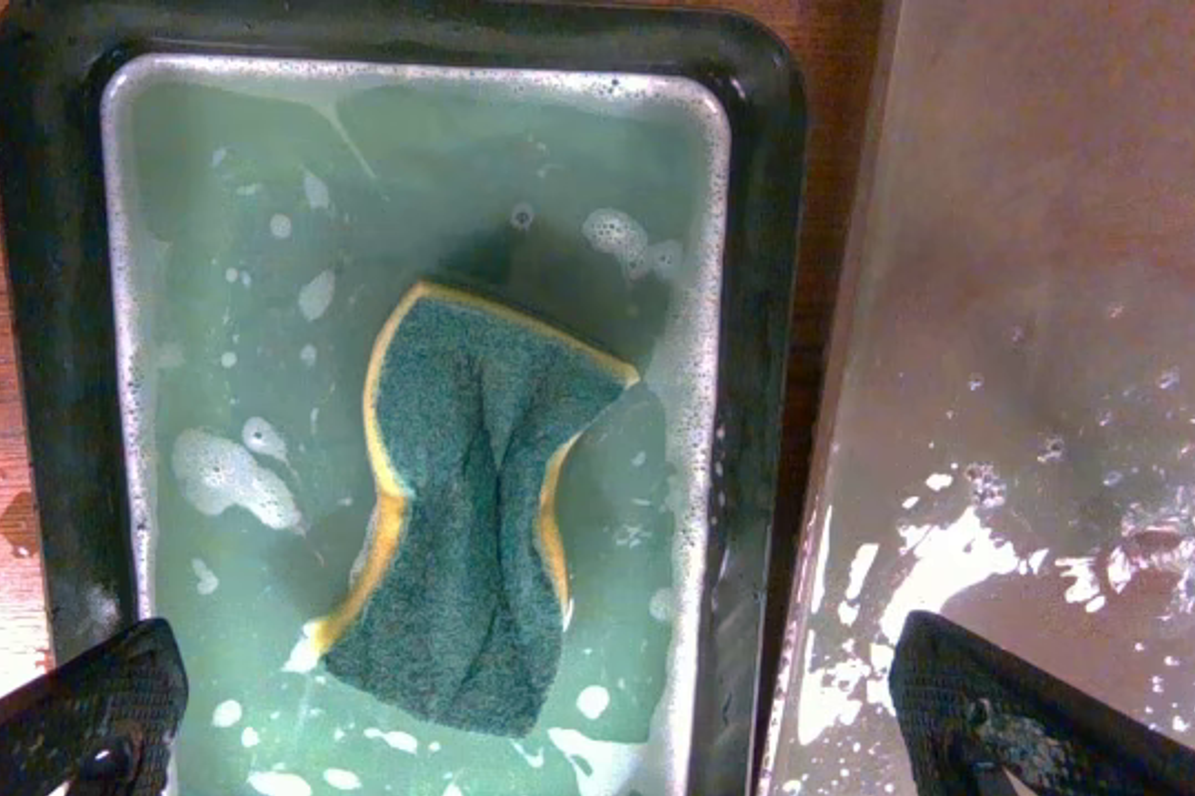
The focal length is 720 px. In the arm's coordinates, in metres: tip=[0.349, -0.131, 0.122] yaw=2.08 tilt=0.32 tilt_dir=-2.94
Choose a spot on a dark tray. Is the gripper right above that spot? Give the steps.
Dark tray: pixel (60, 43)
Where the gripper would land: (507, 469)
Error right in the image ≈ -0.105 m
Error up in the image ≈ 0.103 m
Image right, in the arm's axes = (cos(yaw), sin(yaw)) = (cos(2.08), sin(2.08)) = (-0.487, 0.873)
Image up, in the arm's axes = (-sin(yaw), cos(yaw)) = (-0.873, -0.487)
Move = error right * image right + error up * image up = -0.105 * (-0.487, 0.873) + 0.103 * (-0.873, -0.487) = (-0.039, -0.142) m
Target = tip + move = (0.349, -0.131) + (-0.039, -0.142) = (0.310, -0.273) m
Length of the move = sqrt((-0.039)^2 + (-0.142)^2) = 0.147 m
Lined up (within 0.02 m)? 0.147 >= 0.02, so no
